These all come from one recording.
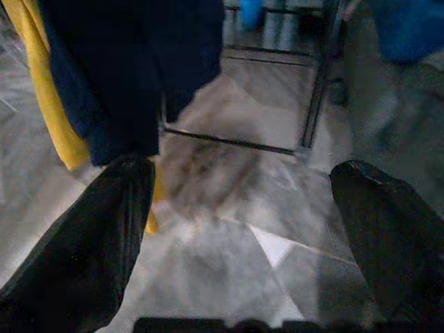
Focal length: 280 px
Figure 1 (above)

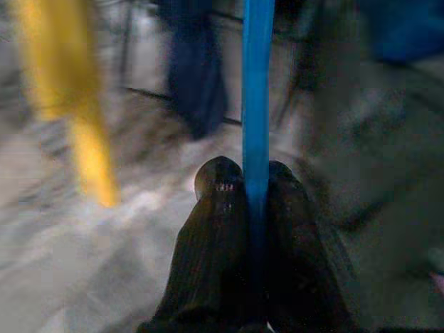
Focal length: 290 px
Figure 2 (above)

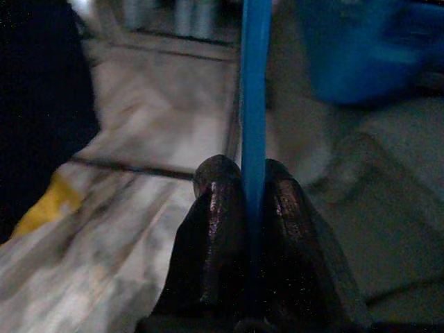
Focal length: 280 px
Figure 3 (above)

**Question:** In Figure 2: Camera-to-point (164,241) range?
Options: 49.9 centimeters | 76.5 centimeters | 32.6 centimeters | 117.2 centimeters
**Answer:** 76.5 centimeters

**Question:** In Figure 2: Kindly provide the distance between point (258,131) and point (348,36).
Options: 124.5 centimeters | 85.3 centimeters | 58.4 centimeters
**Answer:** 85.3 centimeters

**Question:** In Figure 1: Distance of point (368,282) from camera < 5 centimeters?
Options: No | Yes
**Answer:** No

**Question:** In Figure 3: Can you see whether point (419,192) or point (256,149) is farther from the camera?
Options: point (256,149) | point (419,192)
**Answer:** point (419,192)

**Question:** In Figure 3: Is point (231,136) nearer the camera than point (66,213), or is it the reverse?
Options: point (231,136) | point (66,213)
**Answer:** point (66,213)

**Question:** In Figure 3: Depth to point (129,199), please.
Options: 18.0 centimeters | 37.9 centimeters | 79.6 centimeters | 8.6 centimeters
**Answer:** 79.6 centimeters

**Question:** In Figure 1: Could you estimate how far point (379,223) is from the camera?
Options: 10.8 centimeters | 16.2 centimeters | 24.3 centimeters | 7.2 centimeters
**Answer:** 7.2 centimeters

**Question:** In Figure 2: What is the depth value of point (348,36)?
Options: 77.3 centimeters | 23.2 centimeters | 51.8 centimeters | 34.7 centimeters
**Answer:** 77.3 centimeters

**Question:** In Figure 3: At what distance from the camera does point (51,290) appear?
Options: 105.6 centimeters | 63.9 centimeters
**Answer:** 63.9 centimeters

